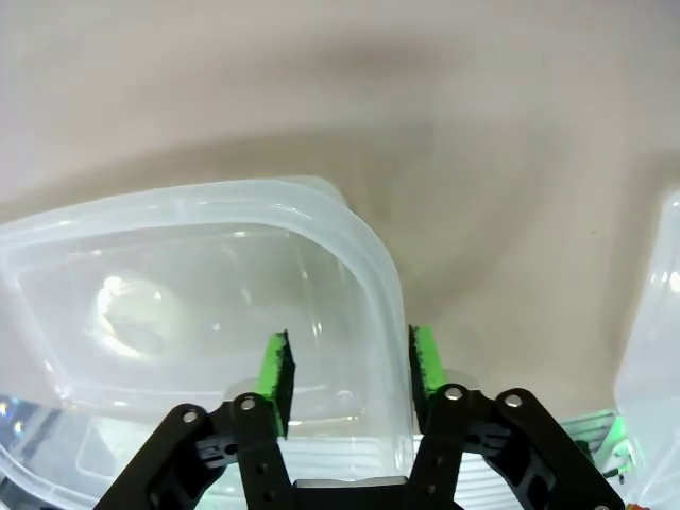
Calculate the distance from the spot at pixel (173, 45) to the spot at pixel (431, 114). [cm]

12.5 cm

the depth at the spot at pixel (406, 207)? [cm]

18.1 cm

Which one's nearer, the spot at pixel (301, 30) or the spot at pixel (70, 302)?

the spot at pixel (301, 30)

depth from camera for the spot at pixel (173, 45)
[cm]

15.0 cm

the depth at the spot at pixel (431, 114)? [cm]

16.0 cm

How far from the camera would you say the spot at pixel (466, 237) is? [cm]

18.6 cm

